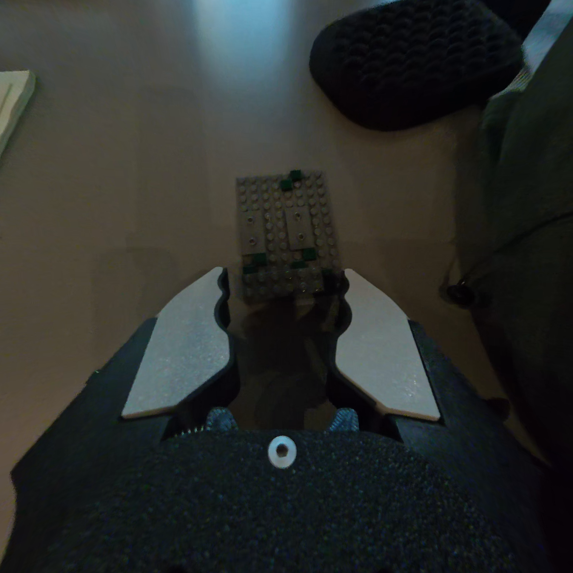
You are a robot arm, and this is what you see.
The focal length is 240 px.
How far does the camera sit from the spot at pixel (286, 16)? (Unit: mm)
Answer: Roughly 244 millimetres
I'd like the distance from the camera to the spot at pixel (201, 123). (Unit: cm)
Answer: Roughly 19.8 centimetres
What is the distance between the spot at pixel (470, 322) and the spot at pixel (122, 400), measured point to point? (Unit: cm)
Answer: Roughly 18.3 centimetres
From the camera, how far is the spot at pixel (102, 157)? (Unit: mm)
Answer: Roughly 185 millimetres
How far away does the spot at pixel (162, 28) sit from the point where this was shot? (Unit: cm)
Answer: Roughly 23.4 centimetres
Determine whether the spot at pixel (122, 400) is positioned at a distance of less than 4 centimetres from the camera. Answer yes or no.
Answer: No
